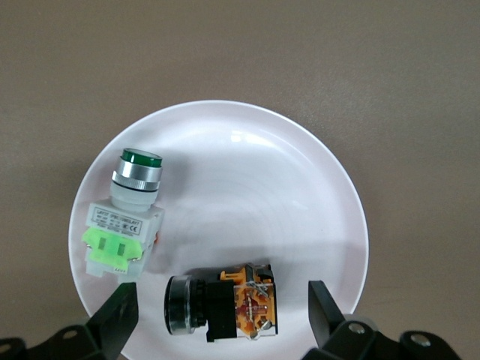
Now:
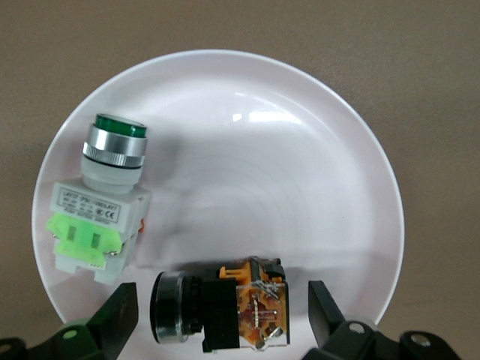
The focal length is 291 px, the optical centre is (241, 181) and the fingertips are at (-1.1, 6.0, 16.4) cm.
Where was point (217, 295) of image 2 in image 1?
[218, 294]
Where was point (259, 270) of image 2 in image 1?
[252, 273]
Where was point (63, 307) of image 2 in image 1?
[89, 304]
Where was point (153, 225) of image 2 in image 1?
[165, 237]
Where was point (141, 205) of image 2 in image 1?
[157, 221]
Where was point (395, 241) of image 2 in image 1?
[362, 245]
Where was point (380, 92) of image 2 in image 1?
[348, 129]
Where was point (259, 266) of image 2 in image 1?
[253, 271]
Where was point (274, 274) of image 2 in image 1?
[264, 277]
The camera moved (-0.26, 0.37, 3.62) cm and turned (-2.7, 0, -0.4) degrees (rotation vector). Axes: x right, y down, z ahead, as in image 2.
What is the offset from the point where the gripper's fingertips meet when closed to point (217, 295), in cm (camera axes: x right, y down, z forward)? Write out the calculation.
Match in image 1: (218, 294)
Lens distortion: small
With the camera's turn undone = (218, 294) rotated by (2.7, 0, 0.4) degrees = (218, 278)
Disparity in y = 278 - 295 = -17 px
Pixels from centre = 278 - 181 = 97 px
Depth = (focal length · move down - pixels from centre · move ahead) / disparity = (291 · 0.37 - 97 · 3.62) / (-17) = (107.67 - 351.14) / (-17) = -243.47 / (-17) = 14.3 cm
Right of the camera = (x - centre x) · depth / focal length = (217 - 241) · 14.3 / 291 = -1.2 cm
Down from the camera = (y - centre y) · depth / focal length = (295 - 181) · 14.3 / 291 = 5.6 cm
From the fingertips = (right, down, depth) - fingertips = (-1.2, 5.6, 14.3) - (-1.1, 6.0, 16.4) = (-0.1, -0.4, -2.1) cm
If I closed now, would that point be between the fingertips? yes
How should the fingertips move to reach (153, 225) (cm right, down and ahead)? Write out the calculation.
Match in image 1: (165, 237)
Lens distortion: small
With the camera's turn undone = (165, 237) rotated by (2.7, 0, 0.4) degrees = (165, 222)
Disparity in x = 165 - 153 = 12 px
Pixels from centre = 165 - 241 = -76 px
Depth = (focal length · move right - pixels from centre · move ahead) / disparity = (291 · (-0.26) - (-76) · 3.62) / 12 = (-75.66 - (-275.12)) / 12 = 199.46 / 12 = 16.6 cm
Right of the camera = (x - centre x) · depth / focal length = (153 - 241) · 16.6 / 291 = -5.0 cm
Down from the camera = (y - centre y) · depth / focal length = (225 - 181) · 16.6 / 291 = 2.5 cm
From the fingertips = (right, down, depth) - fingertips = (-5.0, 2.5, 16.6) - (-1.1, 6.0, 16.4) = (-3.9, -3.5, 0.2) cm
If I closed now, would that point be between the fingertips? no
